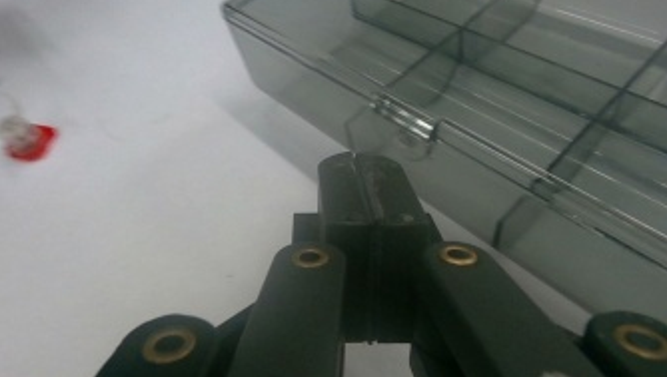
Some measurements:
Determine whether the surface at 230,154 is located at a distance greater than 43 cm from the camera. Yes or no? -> No
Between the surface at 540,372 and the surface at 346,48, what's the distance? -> 18 cm
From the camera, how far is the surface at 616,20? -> 19 cm
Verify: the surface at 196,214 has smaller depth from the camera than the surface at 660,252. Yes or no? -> No
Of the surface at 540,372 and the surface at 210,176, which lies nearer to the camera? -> The surface at 540,372
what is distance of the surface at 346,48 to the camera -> 21 cm
